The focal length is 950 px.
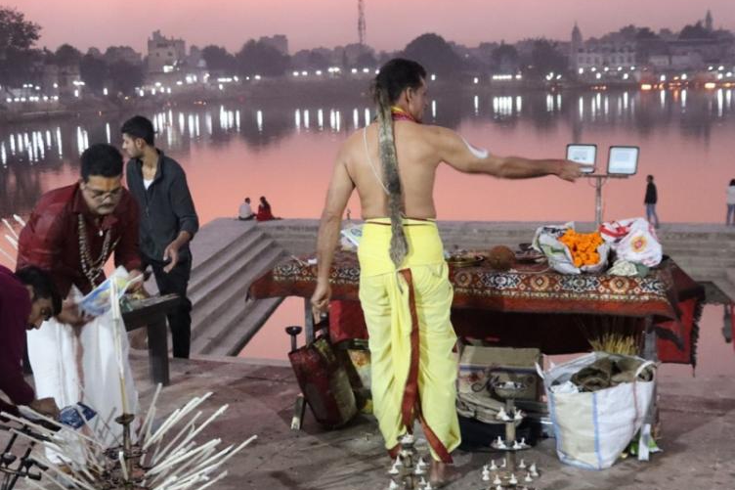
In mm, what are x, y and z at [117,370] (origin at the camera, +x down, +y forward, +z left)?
(663, 4997, 1324)

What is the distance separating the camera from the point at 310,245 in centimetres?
1722

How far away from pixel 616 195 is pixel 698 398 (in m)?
29.5

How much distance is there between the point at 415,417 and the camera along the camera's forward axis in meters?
5.01

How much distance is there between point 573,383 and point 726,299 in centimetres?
1135

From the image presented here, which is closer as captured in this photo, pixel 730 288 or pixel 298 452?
pixel 298 452

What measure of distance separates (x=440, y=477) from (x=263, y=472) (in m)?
0.96

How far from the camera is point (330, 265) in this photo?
17.1 ft

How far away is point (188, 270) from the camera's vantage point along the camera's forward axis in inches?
282

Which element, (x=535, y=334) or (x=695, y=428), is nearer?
(x=695, y=428)

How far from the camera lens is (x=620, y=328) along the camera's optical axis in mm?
6357

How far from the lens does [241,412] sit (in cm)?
602

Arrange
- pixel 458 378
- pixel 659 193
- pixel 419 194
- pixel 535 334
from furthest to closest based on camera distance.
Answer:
pixel 659 193 → pixel 535 334 → pixel 458 378 → pixel 419 194

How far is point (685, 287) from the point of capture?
237 inches

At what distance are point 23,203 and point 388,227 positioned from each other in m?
36.6

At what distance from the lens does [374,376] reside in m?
4.88

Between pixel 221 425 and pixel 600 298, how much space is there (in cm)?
239

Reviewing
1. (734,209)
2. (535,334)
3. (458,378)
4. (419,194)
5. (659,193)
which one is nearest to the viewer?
(419,194)

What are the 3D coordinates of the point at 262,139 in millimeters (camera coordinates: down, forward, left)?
(-7797, 69943, 7768)

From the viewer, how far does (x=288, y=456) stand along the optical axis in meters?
5.29

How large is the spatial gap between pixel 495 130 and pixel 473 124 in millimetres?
8222

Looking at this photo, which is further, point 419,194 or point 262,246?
point 262,246

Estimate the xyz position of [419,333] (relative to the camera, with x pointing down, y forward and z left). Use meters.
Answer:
(0.44, 4.78, -0.26)
